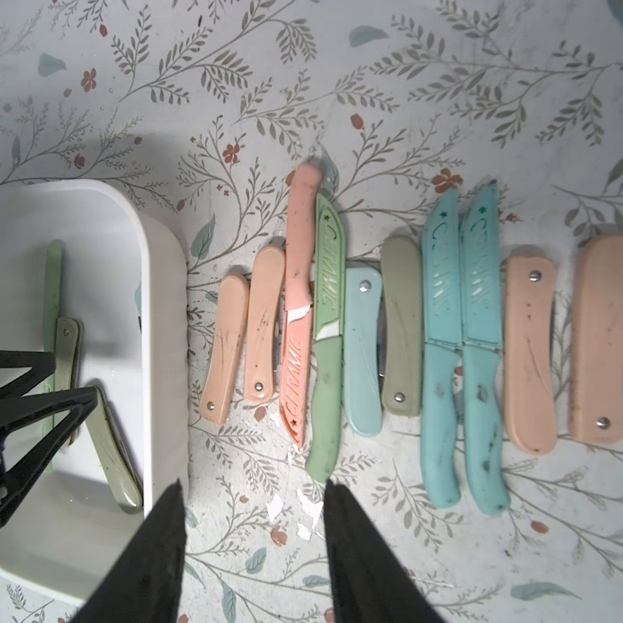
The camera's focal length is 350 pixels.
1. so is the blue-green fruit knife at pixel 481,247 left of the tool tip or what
No
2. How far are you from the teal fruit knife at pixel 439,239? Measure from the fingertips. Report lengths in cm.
Approx. 17.1 centimetres
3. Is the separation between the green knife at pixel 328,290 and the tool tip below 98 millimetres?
No
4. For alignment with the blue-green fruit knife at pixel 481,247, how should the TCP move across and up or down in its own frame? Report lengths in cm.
Right: 12.1 centimetres and up: 2.8 centimetres
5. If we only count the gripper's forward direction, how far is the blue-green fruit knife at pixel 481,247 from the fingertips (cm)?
Approx. 12.5 centimetres
